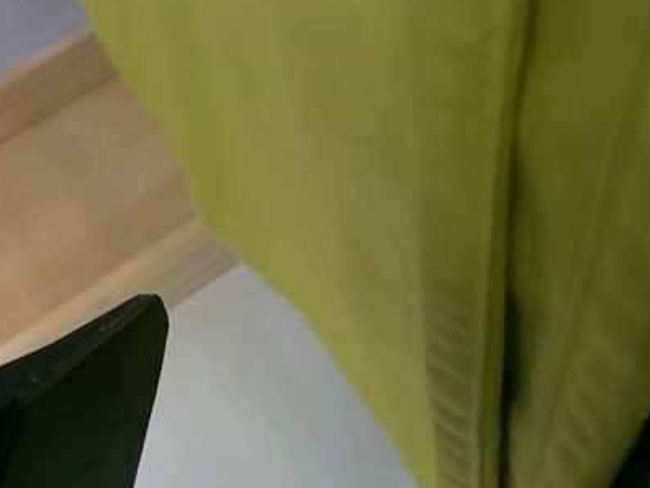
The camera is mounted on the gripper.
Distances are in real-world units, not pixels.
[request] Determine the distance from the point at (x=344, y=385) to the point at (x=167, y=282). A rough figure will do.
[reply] 13 centimeters.
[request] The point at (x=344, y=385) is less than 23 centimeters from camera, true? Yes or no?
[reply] No.
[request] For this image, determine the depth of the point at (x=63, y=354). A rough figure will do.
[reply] 10 centimeters.
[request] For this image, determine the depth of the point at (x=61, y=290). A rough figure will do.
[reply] 45 centimeters.
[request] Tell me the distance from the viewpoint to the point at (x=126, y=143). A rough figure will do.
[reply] 50 centimeters.
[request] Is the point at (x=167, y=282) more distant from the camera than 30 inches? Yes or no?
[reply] No.
